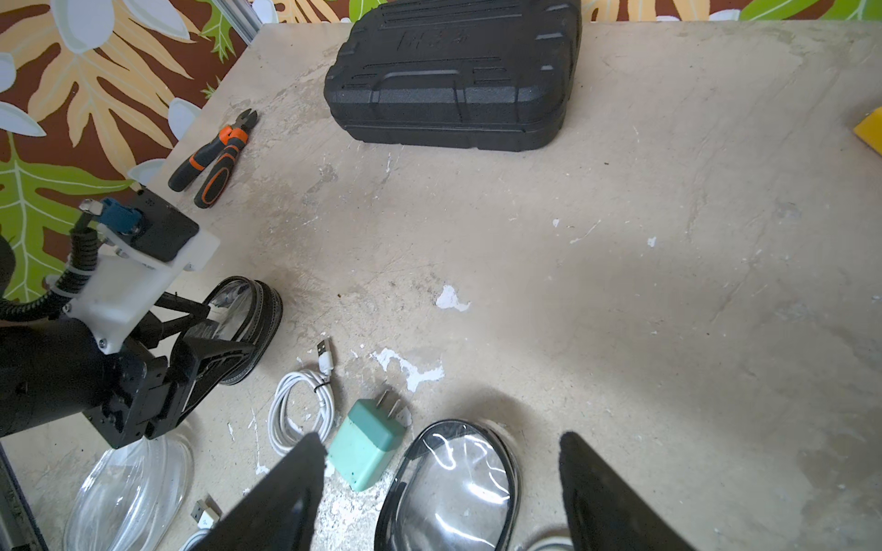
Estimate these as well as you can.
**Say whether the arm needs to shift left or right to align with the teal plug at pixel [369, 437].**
My answer: left.

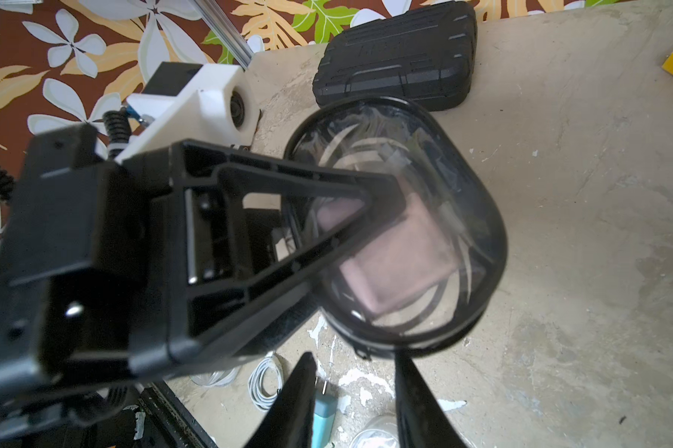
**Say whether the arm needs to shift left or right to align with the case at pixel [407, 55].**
My answer: right.

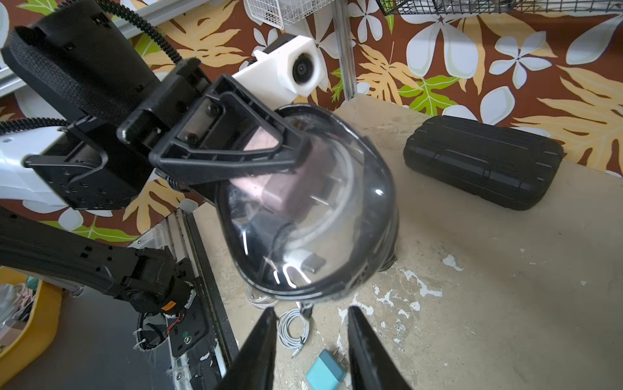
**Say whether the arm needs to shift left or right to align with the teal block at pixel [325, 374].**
My answer: right.

